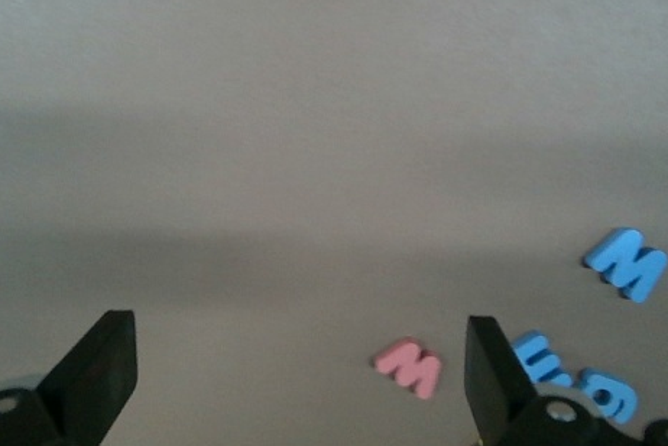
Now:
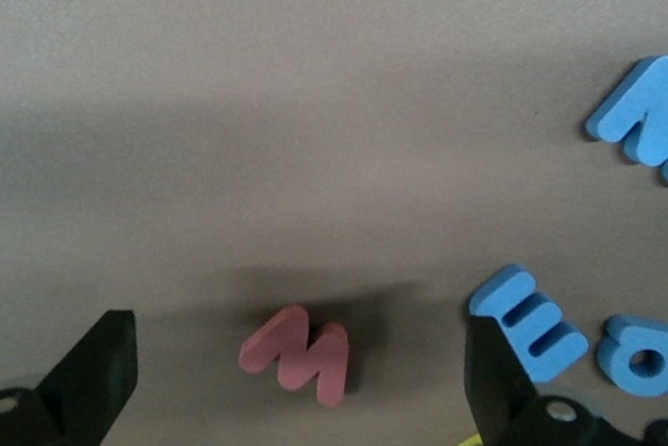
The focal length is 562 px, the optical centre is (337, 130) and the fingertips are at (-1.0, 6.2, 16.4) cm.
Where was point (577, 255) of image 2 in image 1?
[571, 330]
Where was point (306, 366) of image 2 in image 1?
[414, 374]
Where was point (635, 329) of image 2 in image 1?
[598, 376]
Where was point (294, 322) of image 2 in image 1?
[412, 347]
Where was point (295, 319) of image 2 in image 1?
[413, 345]
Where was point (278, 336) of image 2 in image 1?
[400, 354]
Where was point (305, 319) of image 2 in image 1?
[418, 346]
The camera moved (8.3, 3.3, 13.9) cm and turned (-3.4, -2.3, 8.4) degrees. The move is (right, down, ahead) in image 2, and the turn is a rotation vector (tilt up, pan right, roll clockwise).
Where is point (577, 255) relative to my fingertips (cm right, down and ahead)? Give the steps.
Match in image 1: (571, 330)
Lens distortion: small
Without the rotation = (571, 330) rotated by (3.4, 2.3, -8.4) degrees = (618, 259)
Shift in x = 618 - 577 = 41 px
Pixels from centre = 618 - 337 = 281 px
Depth = (focal length · move right - pixels from centre · move ahead) / shift = (562 · 8.3 - 281 · 13.9) / 41 = (4664.6 - 3905.9) / 41 = 758.7 / 41 = 18.5 cm
Right of the camera = (x - centre x) · depth / focal length = (577 - 337) · 18.5 / 562 = 7.9 cm
Down from the camera = (y - centre y) · depth / focal length = (255 - 130) · 18.5 / 562 = 4.1 cm
Offset = (right, down, depth) - fingertips = (7.9, 4.1, 18.5) - (-1.0, 6.2, 16.4) = (8.9, -2.1, 2.1) cm
Between the fingers? no
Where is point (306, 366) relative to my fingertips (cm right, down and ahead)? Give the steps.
Match in image 1: (414, 374)
Lens distortion: small
Without the rotation = (414, 374) rotated by (3.4, 2.3, -8.4) degrees = (467, 322)
Shift in x = 467 - 306 = 161 px
Pixels from centre = 467 - 337 = 130 px
Depth = (focal length · move right - pixels from centre · move ahead) / shift = (562 · 8.3 - 130 · 13.9) / 161 = (4664.6 - 1807) / 161 = 2857.6 / 161 = 17.7 cm
Right of the camera = (x - centre x) · depth / focal length = (306 - 337) · 17.7 / 562 = -1.0 cm
Down from the camera = (y - centre y) · depth / focal length = (366 - 130) · 17.7 / 562 = 7.4 cm
Offset = (right, down, depth) - fingertips = (-1.0, 7.4, 17.7) - (-1.0, 6.2, 16.4) = (0.0, 1.2, 1.3) cm
Between the fingers? maybe
